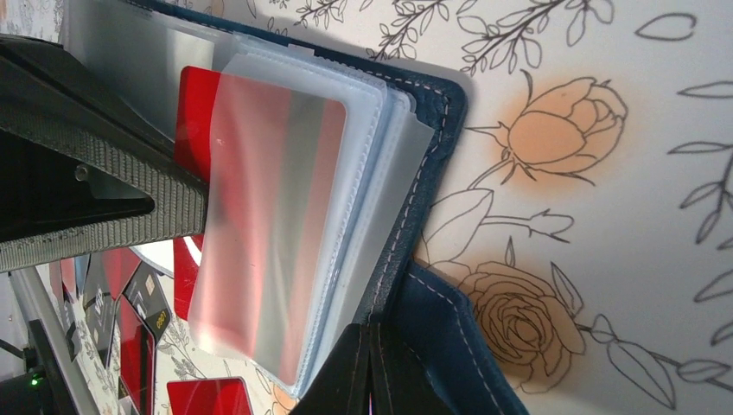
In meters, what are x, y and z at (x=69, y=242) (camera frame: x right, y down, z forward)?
(-0.088, 0.009, 0.109)

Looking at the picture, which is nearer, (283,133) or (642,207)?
(642,207)

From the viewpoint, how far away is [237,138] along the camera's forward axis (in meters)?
0.102

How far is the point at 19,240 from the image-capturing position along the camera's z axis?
105 mm

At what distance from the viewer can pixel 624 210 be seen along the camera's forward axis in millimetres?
61

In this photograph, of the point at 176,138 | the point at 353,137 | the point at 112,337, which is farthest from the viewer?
the point at 112,337

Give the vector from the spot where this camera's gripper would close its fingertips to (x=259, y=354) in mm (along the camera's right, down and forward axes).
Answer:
(-35, 10, 18)

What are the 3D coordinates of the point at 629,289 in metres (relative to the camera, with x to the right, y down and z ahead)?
(0.044, 0.013, 0.062)

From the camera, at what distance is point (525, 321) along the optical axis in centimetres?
7.3

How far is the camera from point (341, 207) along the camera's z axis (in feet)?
0.295

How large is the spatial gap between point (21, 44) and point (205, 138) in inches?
2.58

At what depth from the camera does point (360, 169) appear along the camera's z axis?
86 mm

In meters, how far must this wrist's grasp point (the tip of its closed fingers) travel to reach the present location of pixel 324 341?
0.015

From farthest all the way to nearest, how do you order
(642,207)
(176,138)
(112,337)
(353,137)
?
(112,337)
(176,138)
(353,137)
(642,207)

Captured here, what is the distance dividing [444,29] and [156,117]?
0.106m

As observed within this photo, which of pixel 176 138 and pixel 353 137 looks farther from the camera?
pixel 176 138

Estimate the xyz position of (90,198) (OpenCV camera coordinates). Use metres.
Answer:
(-0.099, -0.004, 0.131)

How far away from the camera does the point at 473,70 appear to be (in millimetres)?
76

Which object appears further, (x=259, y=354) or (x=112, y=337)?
(x=112, y=337)

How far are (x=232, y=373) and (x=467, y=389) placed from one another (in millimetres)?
112

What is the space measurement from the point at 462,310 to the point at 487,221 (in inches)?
0.79

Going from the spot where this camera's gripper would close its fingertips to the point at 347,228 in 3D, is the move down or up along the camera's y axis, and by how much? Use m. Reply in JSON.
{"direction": "up", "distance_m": 0.030}

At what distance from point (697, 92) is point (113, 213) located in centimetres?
14.1

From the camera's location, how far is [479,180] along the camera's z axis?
0.077 m

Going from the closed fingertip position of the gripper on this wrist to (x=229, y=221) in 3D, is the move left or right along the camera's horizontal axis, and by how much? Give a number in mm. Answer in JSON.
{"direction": "left", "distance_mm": 43}

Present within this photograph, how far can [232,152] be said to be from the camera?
0.342ft

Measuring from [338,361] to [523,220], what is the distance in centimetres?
4.5
